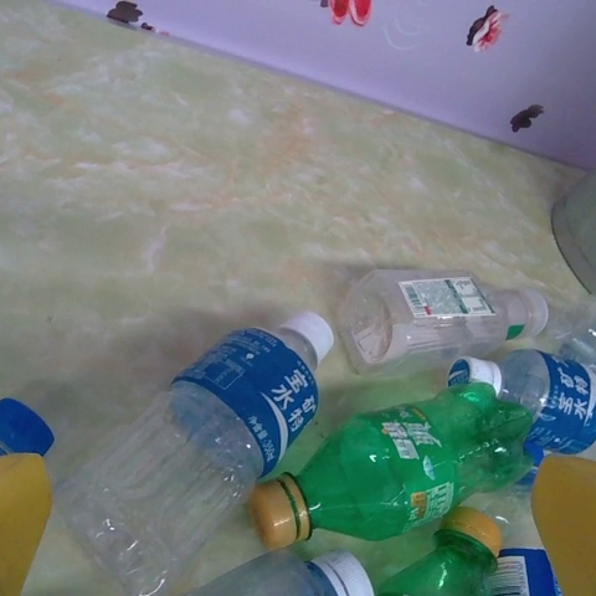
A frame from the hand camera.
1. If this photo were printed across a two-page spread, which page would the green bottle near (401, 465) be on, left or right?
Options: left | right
right
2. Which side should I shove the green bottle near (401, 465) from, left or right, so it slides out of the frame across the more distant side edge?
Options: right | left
right
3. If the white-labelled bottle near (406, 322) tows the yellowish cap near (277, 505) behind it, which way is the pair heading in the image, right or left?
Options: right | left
right
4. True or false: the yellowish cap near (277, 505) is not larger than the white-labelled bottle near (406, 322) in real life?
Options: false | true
true
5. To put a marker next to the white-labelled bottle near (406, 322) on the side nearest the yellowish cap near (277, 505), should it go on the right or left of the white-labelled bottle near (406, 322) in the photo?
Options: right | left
left
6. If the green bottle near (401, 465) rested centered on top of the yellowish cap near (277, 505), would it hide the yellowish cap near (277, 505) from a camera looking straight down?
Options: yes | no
yes
